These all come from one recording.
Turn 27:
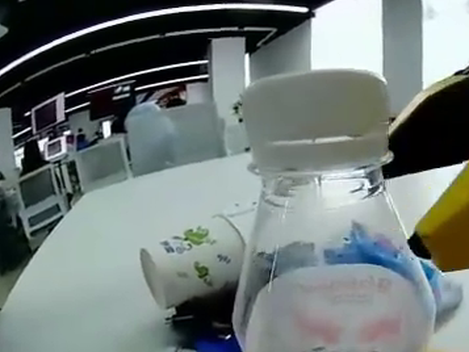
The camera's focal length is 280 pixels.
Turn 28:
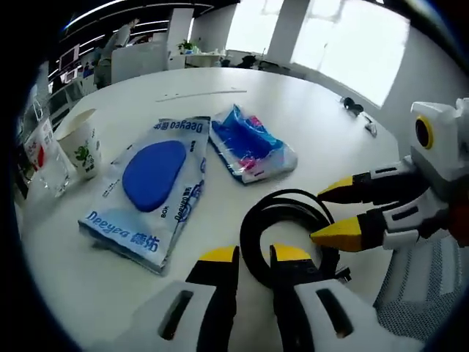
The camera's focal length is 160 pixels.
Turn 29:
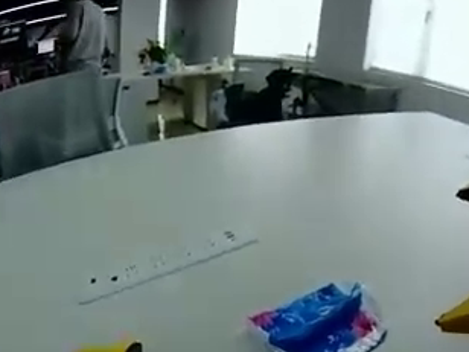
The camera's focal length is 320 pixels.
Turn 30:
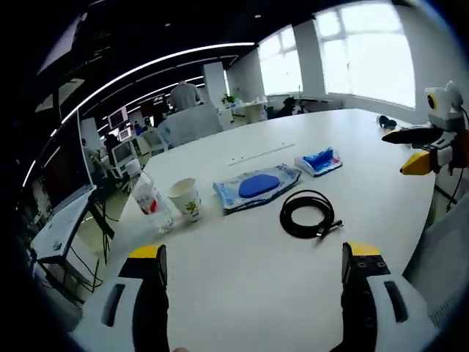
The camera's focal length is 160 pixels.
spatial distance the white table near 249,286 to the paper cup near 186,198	20 centimetres
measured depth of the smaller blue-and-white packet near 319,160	44 centimetres
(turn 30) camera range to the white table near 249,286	19 centimetres
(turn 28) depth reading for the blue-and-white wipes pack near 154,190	14 centimetres
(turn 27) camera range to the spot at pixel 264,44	598 centimetres
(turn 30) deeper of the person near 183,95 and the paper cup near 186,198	the person
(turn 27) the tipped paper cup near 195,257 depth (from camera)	21 centimetres
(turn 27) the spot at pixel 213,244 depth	22 centimetres
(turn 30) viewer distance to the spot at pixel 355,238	22 centimetres
